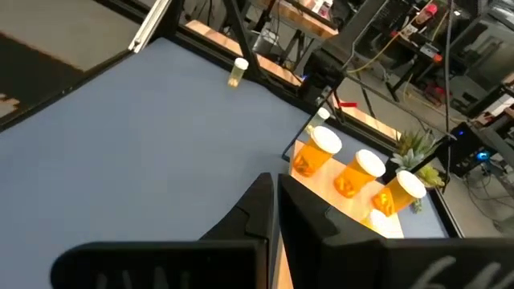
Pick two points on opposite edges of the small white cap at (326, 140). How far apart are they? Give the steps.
Physical span ≈ 4.3 cm
Edges: (313, 131), (339, 148)
Span in pixels = sqrt((339 - 313)^2 + (148 - 131)^2) = 31 px
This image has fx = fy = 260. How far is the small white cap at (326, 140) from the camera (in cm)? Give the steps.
Depth = focal length * physical span / span in pixels = 260 * 4.3 / 31 = 36.1 cm
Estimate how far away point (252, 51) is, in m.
0.57
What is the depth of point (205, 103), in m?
0.48
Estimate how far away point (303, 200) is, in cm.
8.0
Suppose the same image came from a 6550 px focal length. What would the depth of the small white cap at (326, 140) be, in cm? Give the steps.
Depth = focal length * physical span / span in pixels = 6550 * 4.3 / 31 = 908.5 cm
